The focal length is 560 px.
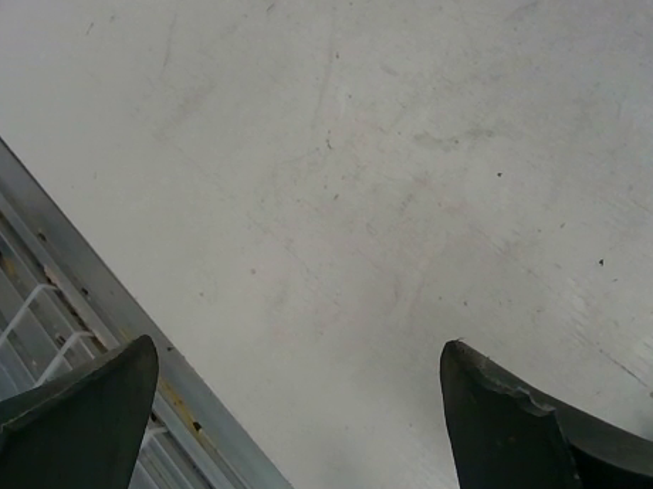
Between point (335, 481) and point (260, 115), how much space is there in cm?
22.4

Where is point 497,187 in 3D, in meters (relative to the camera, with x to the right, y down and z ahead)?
(0.087, -0.028, 0.286)

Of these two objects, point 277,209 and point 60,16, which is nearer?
point 277,209

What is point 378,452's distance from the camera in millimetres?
276

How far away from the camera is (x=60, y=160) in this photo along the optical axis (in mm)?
427

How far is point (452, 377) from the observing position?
137 mm

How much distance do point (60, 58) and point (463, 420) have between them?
45.2cm

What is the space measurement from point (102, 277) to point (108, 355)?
0.282 m

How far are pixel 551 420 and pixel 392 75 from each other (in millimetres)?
268

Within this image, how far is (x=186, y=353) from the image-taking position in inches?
13.26

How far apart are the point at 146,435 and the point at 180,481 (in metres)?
0.037

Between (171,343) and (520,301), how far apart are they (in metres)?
0.211

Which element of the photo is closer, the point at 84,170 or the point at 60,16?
the point at 84,170

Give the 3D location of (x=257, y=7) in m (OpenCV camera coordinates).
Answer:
(-0.046, -0.157, 0.381)

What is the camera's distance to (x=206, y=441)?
322 millimetres

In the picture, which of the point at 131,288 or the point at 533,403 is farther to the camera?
the point at 131,288

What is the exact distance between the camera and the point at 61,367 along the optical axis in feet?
1.242

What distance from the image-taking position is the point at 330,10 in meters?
0.356

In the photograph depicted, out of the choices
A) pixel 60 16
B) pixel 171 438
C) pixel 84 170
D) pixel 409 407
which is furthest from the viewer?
pixel 60 16

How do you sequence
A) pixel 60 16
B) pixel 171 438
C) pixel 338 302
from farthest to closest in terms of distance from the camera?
pixel 60 16 > pixel 171 438 > pixel 338 302

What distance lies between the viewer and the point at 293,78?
0.355 meters

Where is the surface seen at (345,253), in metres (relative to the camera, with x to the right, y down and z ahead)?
(0.011, 0.005, 0.311)

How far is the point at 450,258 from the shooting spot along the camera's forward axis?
0.286 metres
